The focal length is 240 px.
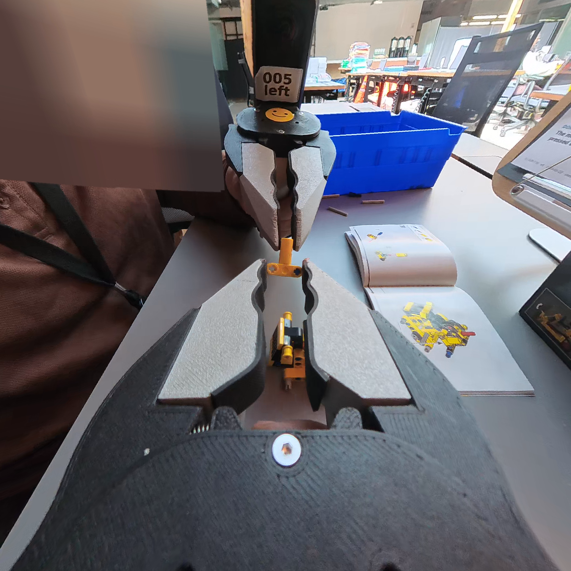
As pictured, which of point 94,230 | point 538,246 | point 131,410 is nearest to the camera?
point 131,410

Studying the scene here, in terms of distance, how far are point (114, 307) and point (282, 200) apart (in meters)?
0.217

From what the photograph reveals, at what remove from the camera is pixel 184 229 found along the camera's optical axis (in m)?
0.518

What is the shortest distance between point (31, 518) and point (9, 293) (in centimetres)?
14.9

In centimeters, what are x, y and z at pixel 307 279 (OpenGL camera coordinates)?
(1.1, 0.3, -11.8)

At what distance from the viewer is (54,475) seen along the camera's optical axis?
15.1 cm

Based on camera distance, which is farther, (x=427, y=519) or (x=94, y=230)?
(x=94, y=230)

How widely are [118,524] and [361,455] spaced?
45mm

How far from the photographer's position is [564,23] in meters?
4.194

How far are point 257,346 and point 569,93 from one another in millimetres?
462

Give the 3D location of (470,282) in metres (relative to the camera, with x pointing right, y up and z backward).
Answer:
(0.211, 0.004, -0.273)

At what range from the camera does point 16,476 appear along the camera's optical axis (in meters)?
0.228

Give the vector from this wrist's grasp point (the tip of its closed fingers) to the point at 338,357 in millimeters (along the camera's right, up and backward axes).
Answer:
(17, -37, 78)

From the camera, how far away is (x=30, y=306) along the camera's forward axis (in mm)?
194

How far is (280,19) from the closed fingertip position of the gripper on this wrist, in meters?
0.167

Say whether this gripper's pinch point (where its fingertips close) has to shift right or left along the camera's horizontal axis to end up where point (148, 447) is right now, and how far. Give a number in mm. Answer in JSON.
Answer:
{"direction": "left", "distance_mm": 30}

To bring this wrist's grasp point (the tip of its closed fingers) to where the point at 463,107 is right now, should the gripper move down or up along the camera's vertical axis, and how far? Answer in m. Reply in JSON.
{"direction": "up", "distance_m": 0.979}

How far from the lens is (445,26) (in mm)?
4718

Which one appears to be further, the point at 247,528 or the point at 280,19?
the point at 280,19

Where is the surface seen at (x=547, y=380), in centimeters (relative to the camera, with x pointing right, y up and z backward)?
(20.5, -7.5, -18.8)

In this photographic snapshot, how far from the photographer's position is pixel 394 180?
1.469ft

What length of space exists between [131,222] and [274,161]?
20.8cm

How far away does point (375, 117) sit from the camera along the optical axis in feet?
1.788

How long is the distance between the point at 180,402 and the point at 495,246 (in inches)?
16.31

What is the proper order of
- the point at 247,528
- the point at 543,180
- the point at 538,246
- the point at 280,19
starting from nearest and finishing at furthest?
the point at 247,528 → the point at 280,19 → the point at 543,180 → the point at 538,246

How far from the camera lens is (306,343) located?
8.5 cm

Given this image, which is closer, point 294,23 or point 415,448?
point 415,448
